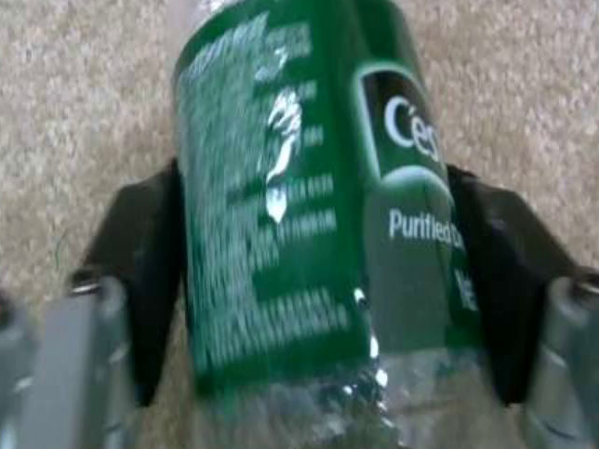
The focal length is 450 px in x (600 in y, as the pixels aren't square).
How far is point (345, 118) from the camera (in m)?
0.091
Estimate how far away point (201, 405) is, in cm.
9.2
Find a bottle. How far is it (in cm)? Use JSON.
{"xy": [332, 312], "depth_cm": 8.3}
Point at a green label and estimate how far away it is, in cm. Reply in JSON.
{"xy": [329, 261], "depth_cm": 8.5}
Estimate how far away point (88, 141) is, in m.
0.145
